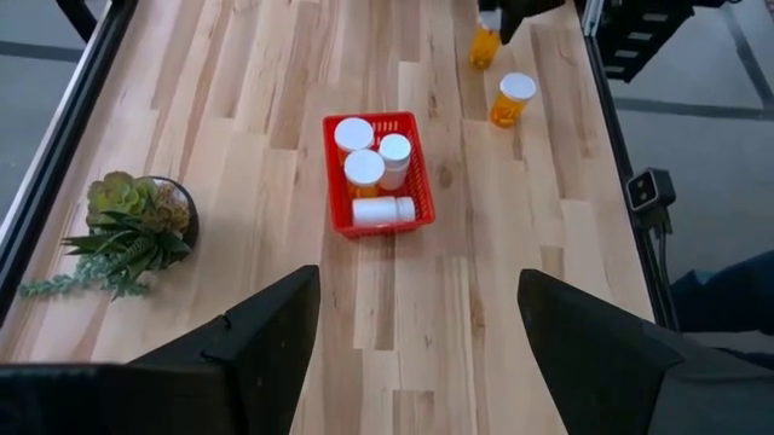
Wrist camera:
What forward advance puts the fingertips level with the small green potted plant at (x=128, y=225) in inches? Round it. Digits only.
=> 9
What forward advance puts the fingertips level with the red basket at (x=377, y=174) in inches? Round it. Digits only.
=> 13
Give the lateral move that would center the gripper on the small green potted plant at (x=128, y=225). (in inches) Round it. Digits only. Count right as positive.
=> -10
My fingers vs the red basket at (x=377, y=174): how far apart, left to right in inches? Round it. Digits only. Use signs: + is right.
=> -1
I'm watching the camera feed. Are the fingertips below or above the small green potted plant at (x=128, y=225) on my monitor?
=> below
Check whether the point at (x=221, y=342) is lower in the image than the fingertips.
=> yes
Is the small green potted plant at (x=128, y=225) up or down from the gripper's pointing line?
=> down
